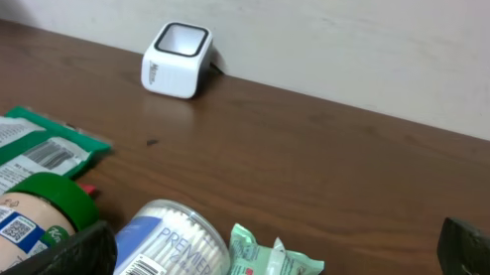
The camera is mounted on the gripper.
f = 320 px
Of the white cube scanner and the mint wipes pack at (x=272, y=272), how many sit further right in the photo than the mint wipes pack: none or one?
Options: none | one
none
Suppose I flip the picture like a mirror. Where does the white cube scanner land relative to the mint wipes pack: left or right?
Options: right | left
right
